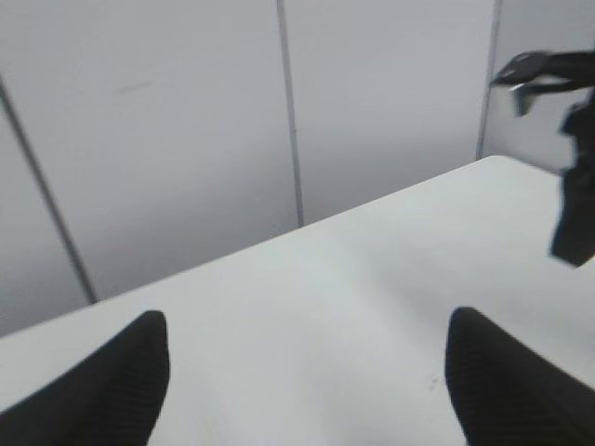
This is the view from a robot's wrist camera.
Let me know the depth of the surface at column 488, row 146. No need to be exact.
Roughly 87 cm from the viewpoint.
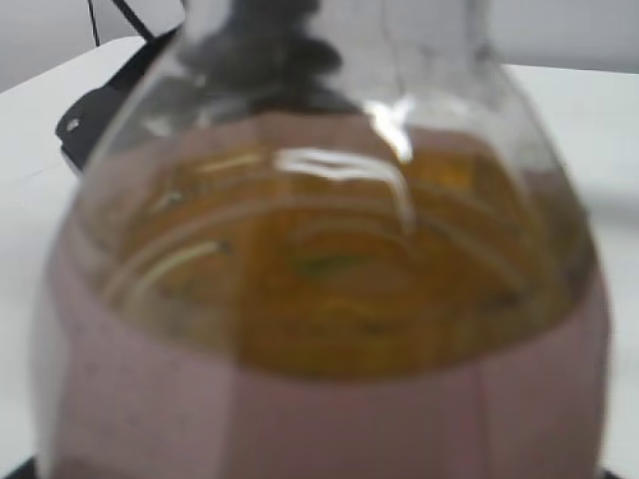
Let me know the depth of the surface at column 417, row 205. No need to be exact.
Roughly 38 cm from the viewpoint.
